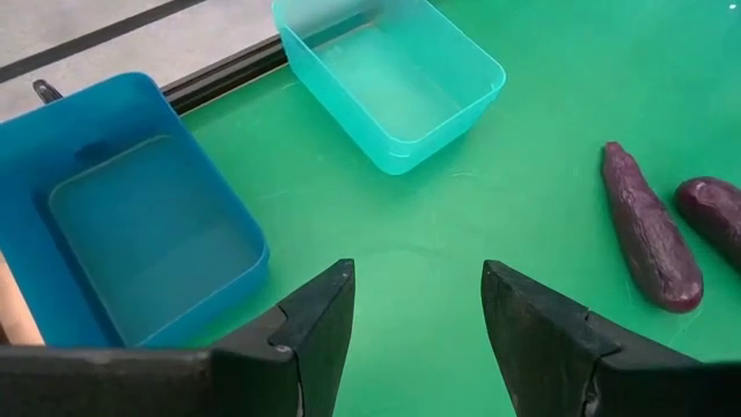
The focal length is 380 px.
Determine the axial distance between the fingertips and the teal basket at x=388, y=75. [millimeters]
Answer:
304 millimeters
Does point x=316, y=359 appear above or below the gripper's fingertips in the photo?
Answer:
below
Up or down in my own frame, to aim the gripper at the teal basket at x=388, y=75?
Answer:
up
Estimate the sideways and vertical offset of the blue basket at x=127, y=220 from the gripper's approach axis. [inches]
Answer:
7.9 inches left; 1.9 inches down
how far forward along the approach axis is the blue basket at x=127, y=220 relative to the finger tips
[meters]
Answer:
0.170 meters
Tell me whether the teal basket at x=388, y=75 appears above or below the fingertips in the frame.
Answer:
above
